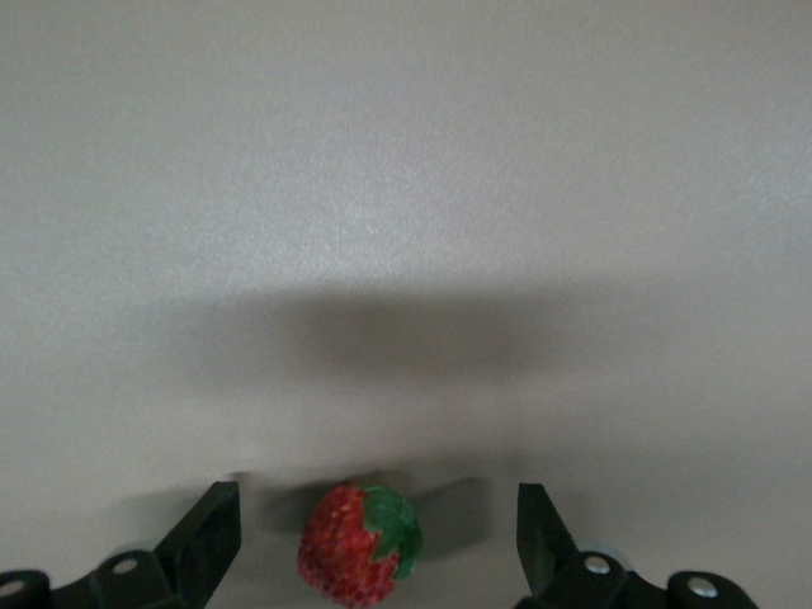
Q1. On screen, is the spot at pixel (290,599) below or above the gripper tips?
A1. Below

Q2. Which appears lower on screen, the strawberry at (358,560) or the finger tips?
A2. The strawberry at (358,560)

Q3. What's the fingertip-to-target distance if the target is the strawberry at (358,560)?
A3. Approx. 33 mm

